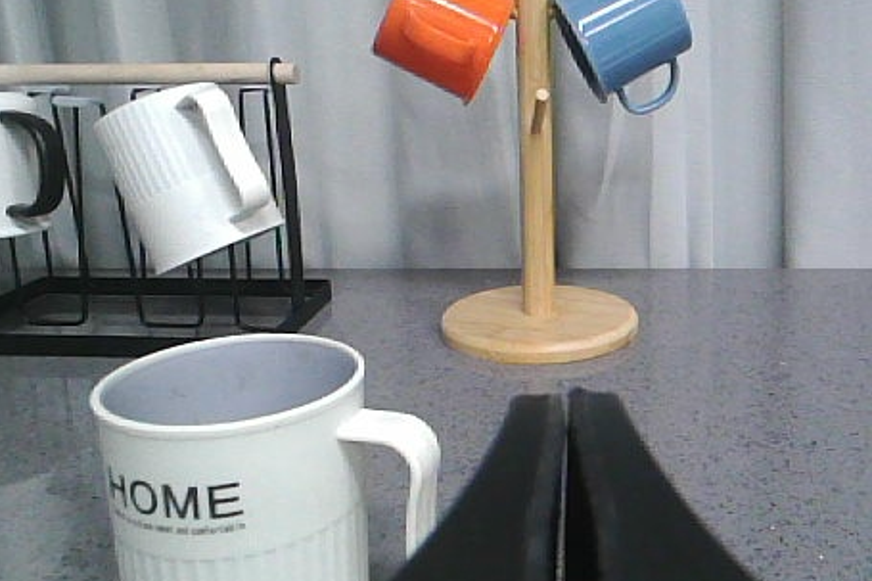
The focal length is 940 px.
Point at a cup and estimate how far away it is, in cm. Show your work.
Position in the image: (244, 534)
Opposite edges: (116, 539), (437, 487)
Span in pixels = sqrt((437 - 116)**2 + (539 - 487)**2) = 325 px
Actual span ~ 9.6 cm
Depth = focal length * actual span / span in pixels = 940 * 9.6 / 325 = 27.8 cm
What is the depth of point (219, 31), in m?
0.763
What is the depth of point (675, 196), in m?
0.785
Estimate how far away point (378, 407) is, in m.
0.526
